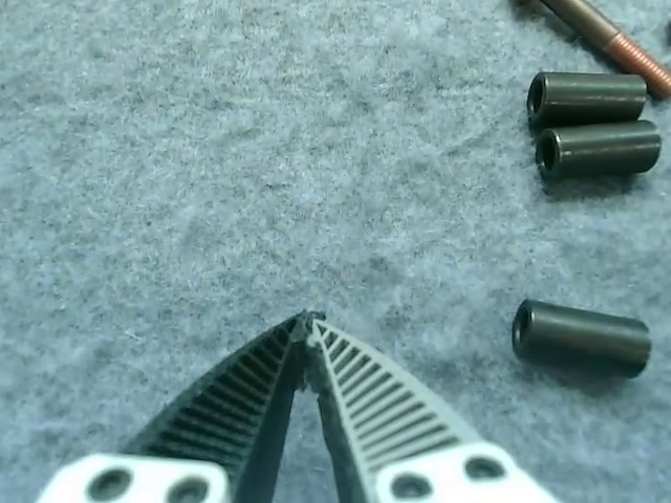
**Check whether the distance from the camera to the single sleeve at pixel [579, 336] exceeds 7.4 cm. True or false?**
true

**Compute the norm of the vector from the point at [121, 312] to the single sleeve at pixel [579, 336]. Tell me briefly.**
Roughly 14.6 cm.

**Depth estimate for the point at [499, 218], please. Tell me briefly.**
Roughly 16.5 cm.

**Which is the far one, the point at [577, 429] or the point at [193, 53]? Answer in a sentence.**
The point at [193, 53] lies farther out.

